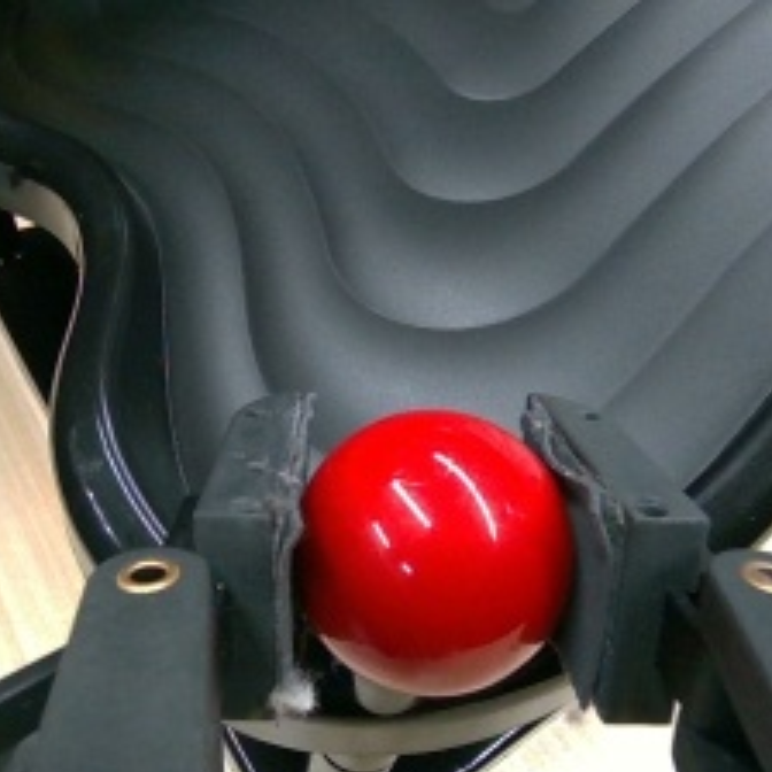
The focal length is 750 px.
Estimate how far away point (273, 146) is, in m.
0.199
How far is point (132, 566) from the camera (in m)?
0.071
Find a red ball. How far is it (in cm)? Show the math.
Pixel: (435, 560)
Endpoints: (434, 411), (434, 694)
Size in pixels = 694 - 411 = 283 px
Physical size ≈ 3.2 cm
Depth = focal length × physical size / size in pixels = 750 × 3.2 / 283 = 8.5 cm
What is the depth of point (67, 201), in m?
0.174
